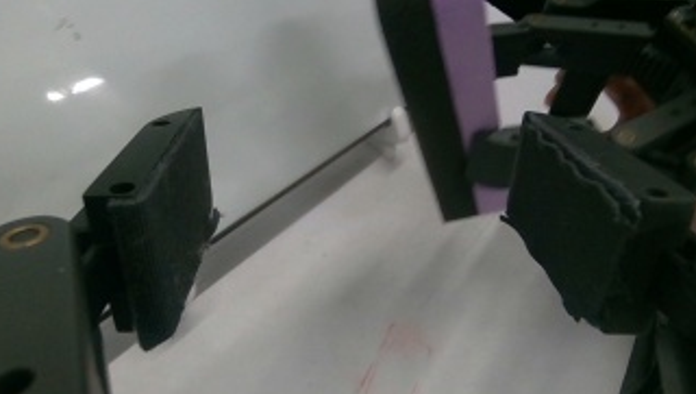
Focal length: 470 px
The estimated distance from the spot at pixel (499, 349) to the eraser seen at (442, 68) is 17cm.
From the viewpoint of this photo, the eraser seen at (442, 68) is 14cm away.
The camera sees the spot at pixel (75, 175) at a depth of 16cm.
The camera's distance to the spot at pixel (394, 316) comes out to 24cm.
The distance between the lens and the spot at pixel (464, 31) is 14cm.
